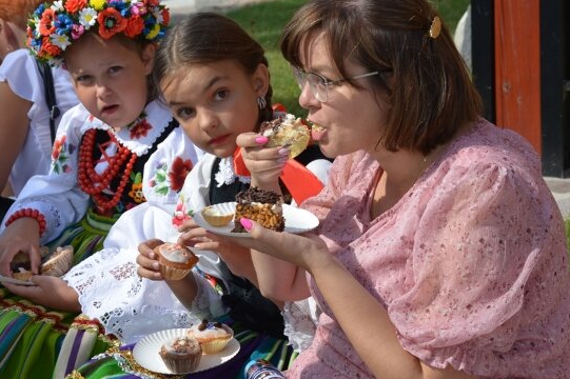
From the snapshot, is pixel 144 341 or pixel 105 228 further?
pixel 105 228

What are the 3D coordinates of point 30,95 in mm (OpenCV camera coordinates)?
(-859, -318, 3587)

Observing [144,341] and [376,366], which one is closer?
[376,366]

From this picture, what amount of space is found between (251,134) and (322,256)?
44cm

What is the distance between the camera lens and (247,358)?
2693 millimetres

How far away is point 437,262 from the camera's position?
1.91 m

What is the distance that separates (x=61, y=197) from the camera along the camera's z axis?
3.41 meters

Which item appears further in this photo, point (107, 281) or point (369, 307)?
point (107, 281)

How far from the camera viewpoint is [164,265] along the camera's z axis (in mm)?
2602

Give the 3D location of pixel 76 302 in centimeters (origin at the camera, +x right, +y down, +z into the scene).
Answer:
(-59, 32, 303)

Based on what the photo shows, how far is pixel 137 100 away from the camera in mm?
3229

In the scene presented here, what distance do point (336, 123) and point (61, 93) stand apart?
1.76 meters

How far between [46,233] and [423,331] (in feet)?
5.74

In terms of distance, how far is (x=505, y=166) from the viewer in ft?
6.31

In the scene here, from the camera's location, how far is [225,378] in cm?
264

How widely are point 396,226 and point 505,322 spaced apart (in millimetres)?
304

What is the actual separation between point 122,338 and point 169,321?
0.42 feet

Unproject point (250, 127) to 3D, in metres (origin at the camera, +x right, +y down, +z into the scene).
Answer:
(-0.09, -0.16, 2.84)

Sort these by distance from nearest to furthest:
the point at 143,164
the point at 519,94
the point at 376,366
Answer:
1. the point at 376,366
2. the point at 143,164
3. the point at 519,94

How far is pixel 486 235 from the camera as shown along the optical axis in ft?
6.15

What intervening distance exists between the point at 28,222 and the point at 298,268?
1.24 m

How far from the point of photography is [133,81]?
3.23m

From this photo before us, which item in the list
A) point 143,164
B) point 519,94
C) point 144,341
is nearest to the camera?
point 144,341
